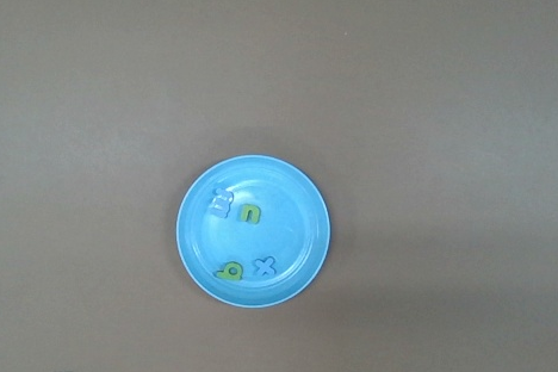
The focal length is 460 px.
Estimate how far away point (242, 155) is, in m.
0.619
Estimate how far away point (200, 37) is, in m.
0.606
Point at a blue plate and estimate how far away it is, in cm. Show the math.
Location: (253, 216)
Edge pixels: (177, 231), (329, 231)
Apparent span = 329 - 177 = 152 px
True span ≈ 19.9 cm
Depth = focal length · true span / apparent span = 460 · 19.9 / 152 = 60.2 cm
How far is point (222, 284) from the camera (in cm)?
62.2
